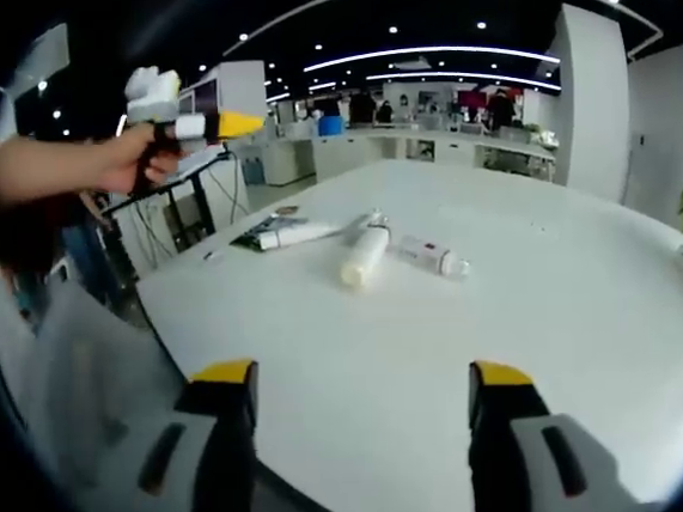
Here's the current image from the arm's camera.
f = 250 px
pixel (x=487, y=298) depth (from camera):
29.1 centimeters
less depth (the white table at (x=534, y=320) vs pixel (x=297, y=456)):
pixel (x=297, y=456)
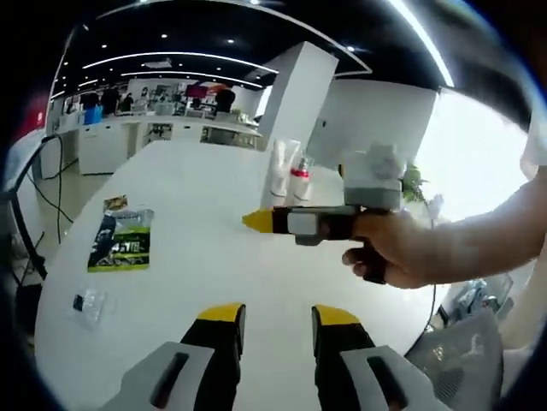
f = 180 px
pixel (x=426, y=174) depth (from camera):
171.0 centimeters
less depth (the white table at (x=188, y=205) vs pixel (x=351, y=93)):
the white table at (x=188, y=205)
